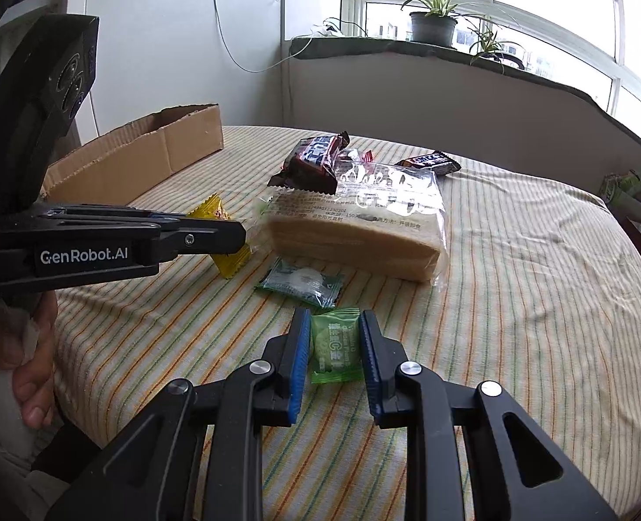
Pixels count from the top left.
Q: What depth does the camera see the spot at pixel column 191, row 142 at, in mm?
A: 277 mm.
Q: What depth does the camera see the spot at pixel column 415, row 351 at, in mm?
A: 119 mm.
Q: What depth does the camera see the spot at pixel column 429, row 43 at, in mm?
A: 533 mm.
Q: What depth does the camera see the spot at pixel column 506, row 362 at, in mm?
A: 108 mm.
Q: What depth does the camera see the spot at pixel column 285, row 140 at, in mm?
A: 342 mm.
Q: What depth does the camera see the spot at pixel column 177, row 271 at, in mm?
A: 159 mm.
